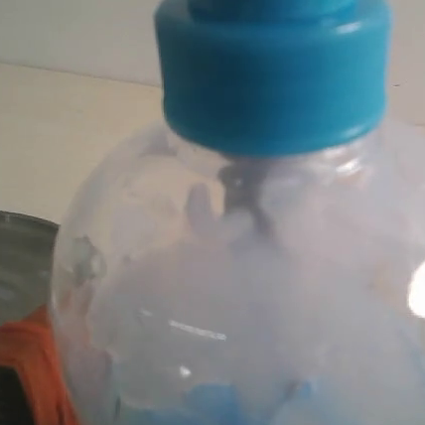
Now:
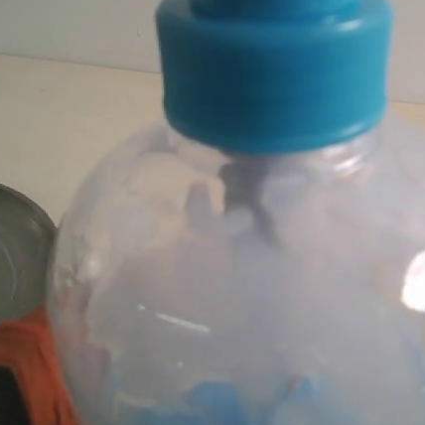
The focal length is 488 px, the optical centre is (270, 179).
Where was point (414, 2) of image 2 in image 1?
out of view
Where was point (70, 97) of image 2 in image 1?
[120, 120]
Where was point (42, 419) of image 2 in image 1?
on the gripper
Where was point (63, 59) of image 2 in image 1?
[106, 75]
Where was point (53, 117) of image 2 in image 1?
[105, 143]
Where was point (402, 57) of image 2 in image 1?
out of view
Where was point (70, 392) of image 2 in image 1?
on the gripper
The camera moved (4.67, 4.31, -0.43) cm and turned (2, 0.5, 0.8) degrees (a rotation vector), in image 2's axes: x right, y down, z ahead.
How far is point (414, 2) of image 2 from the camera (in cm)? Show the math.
Same point in image 1: out of view, so can't triangulate
Depth by eye: about 48.6 cm
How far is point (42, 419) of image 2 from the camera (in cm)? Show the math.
Same point in image 1: it moves with the camera, so can't triangulate
Depth by eye: about 6.6 cm
